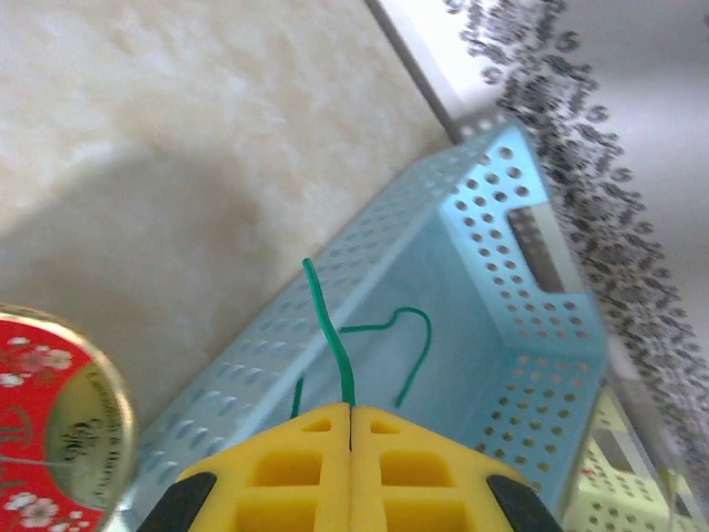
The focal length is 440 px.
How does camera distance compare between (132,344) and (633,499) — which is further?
(633,499)

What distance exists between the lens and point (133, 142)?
20.2 centimetres

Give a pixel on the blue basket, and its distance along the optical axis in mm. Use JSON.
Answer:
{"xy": [487, 223], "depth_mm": 322}

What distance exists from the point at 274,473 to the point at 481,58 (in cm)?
33.7

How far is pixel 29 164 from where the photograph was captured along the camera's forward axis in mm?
175

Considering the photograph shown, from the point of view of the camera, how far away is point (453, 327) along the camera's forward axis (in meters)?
0.34

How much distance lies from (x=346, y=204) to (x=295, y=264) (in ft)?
0.18

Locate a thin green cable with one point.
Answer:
(331, 333)

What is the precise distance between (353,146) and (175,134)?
0.12 meters

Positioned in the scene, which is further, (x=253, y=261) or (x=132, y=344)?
(x=253, y=261)

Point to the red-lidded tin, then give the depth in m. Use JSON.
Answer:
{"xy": [50, 410], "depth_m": 0.144}

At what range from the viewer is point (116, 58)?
7.84 inches

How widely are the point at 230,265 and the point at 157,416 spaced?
80mm

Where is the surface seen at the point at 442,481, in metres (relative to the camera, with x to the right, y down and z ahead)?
(0.015, 0.034, 0.069)

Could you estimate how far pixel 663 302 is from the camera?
1.392 feet

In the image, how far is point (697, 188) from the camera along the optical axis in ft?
1.06

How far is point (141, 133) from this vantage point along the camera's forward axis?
204mm

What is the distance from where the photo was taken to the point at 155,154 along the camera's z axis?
20.8 centimetres

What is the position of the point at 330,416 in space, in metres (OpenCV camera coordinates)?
(-0.003, 0.028, 0.084)
